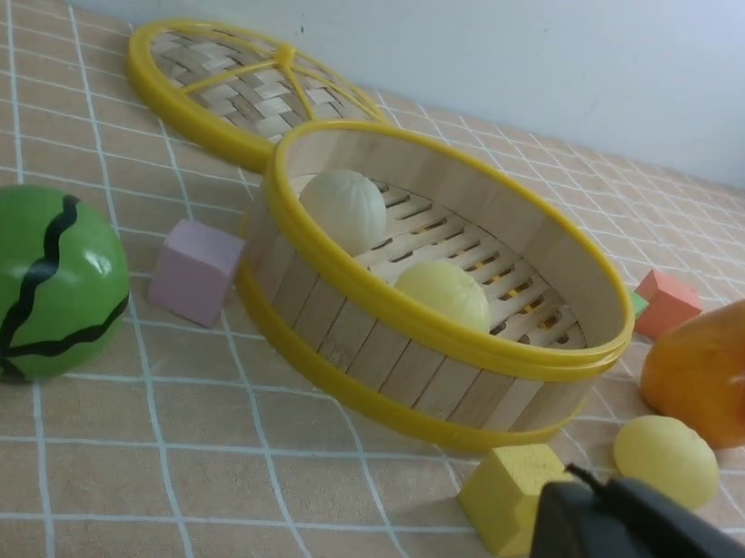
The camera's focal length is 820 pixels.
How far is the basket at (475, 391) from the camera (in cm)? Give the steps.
Actual size ~ 19.4 cm
Edge pixels: (257, 194), (592, 385)
Size in the image = sqrt((592 - 257)**2 + (385 - 194)**2) = 386 px
Depth = focal length * actual size / size in the image = 820 * 19.4 / 386 = 41.2 cm
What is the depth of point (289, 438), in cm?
36.7
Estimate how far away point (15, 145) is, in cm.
46.9
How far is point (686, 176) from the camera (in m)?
1.019
